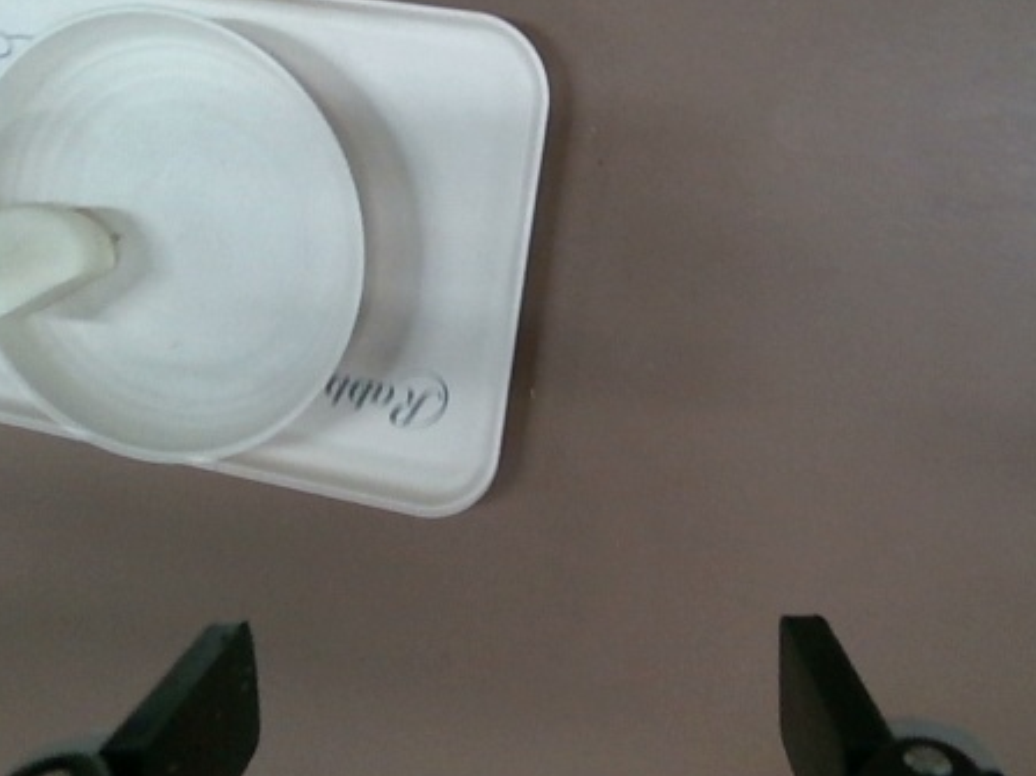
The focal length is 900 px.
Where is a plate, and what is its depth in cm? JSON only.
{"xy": [142, 119], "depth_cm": 40.5}
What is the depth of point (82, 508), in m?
0.46
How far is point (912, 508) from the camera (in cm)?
38.2
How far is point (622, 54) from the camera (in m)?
0.37
